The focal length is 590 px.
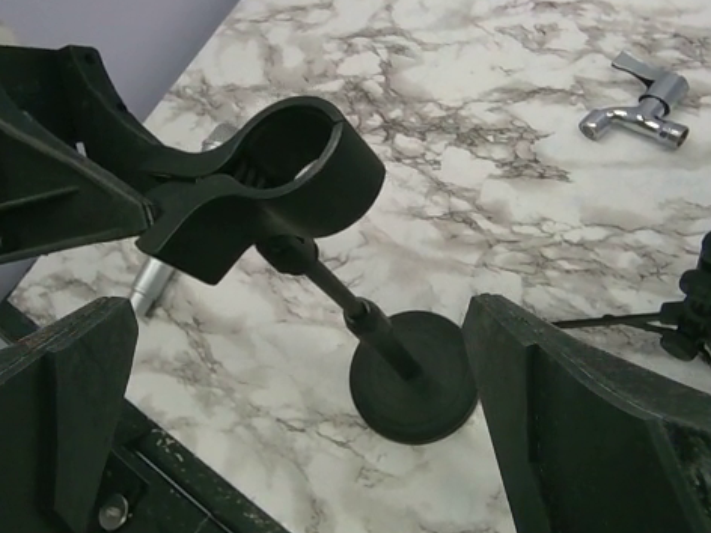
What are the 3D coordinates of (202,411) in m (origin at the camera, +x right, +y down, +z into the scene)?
(-0.143, 0.135, 0.552)

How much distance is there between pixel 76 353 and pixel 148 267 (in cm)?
53.7

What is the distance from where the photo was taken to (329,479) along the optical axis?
0.49 metres

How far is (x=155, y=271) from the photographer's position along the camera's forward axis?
0.62 m

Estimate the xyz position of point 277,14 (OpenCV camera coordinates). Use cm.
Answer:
(-10.7, -34.8, 79.2)

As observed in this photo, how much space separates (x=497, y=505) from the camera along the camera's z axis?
438 mm

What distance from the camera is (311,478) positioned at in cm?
49.2

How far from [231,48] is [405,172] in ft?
1.18

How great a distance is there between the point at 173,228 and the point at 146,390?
1.338 ft

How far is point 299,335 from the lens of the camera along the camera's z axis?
55.5 centimetres

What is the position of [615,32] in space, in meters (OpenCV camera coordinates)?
(0.260, -0.234, 0.589)

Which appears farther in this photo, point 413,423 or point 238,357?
point 238,357

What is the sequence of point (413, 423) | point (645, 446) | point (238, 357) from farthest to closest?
point (238, 357) → point (413, 423) → point (645, 446)

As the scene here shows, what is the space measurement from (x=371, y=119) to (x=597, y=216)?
0.851ft

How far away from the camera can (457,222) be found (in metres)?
0.55

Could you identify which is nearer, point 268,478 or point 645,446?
point 645,446

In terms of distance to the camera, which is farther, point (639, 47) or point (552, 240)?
point (639, 47)

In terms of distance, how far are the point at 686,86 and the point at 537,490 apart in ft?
1.70

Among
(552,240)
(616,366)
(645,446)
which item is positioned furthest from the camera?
(552,240)

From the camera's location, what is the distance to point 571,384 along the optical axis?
0.301 feet

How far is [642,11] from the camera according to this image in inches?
23.20

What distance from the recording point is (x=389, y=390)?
49.1 cm

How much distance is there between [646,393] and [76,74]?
0.981 ft
